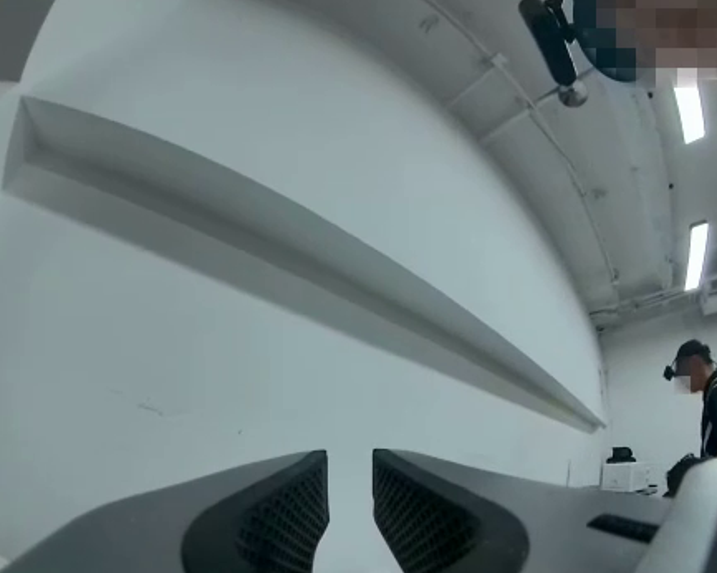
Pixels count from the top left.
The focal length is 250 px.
* **depth to the point at (293,355):** 0.53 meters.
* **which farther the point at (335,436) vs the point at (181,166):** The point at (335,436).
* **the point at (452,168) z-depth:** 1.08 meters.
* **distance from camera to the point at (360,520):** 0.44 meters.
